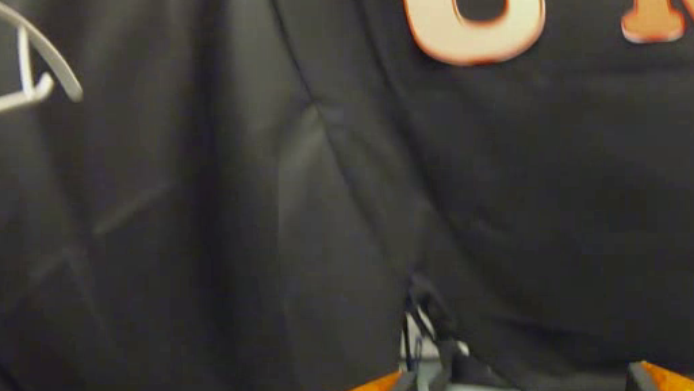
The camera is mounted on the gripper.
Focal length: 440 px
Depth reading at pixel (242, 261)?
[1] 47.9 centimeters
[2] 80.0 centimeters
2

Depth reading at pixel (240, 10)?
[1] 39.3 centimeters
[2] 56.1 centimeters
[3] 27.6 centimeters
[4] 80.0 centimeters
4

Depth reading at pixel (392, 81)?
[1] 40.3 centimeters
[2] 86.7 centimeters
2

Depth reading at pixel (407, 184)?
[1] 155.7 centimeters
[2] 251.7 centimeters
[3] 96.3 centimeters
3

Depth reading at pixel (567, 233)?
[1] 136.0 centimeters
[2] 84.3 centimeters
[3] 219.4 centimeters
2

